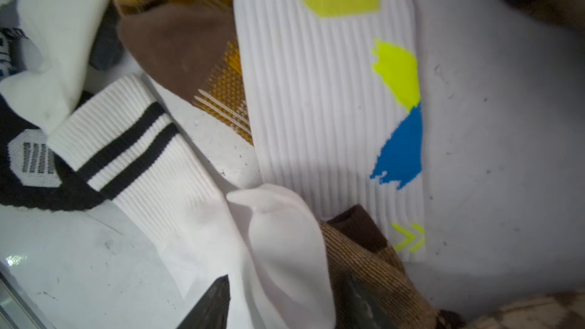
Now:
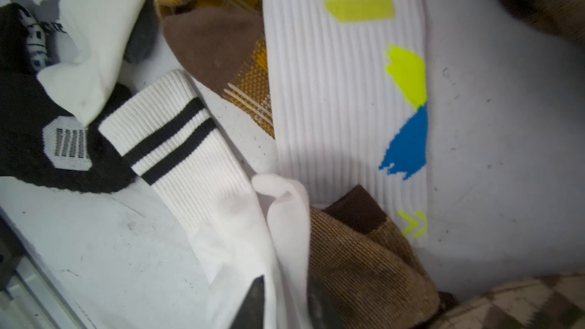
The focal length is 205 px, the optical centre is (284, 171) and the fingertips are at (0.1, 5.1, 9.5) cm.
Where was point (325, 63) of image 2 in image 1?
[305, 63]
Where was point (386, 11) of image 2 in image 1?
[371, 3]
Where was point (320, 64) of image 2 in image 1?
[299, 64]
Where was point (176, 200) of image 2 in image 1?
[142, 213]
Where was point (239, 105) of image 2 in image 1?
[212, 113]
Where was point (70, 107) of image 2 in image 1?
[35, 120]
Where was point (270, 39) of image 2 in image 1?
[243, 38]
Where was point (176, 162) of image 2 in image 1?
[138, 173]
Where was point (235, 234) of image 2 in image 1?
[205, 245]
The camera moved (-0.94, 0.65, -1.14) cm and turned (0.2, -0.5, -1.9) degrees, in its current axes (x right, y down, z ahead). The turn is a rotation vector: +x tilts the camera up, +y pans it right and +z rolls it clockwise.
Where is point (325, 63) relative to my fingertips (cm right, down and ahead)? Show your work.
Same point in image 1: (305, 63)
Lens distortion: small
With the camera's turn undone = (305, 63) rotated by (-0.2, 0.5, 1.9) degrees = (310, 65)
Parallax in x = 310 - 325 = -15 px
Pixels from centre = 310 - 284 = 26 px
Depth = (focal length × move right - pixels from centre × move ahead) / parallax = (205 × (-0.94) - 26 × (-1.14)) / (-15) = (-192.7 - (-29.64)) / (-15) = -163.06 / (-15) = 10.9 cm
Right of the camera ≈ 2.2 cm
Down from the camera ≈ -5.4 cm
From the fingertips = (right, down, depth) - fingertips = (2.2, -5.4, 10.9) - (0.1, 5.1, 9.5) = (2.1, -10.5, 1.4) cm
Is that point where the fingertips would close? no
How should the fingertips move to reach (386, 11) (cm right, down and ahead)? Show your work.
Same point in image 1: (371, 3)
Lens distortion: small
With the camera's turn undone = (371, 3) rotated by (-0.2, 0.5, 1.9) degrees = (378, 7)
Parallax in x = 378 - 386 = -8 px, too small to triangulate
Depth ≈ 10.9 cm
Right of the camera ≈ 5.5 cm
Down from the camera ≈ -7.9 cm
From the fingertips = (right, down, depth) - fingertips = (5.5, -7.9, 10.9) - (0.1, 5.1, 9.5) = (5.4, -13.0, 1.4) cm
Is that point where the fingertips would close? no
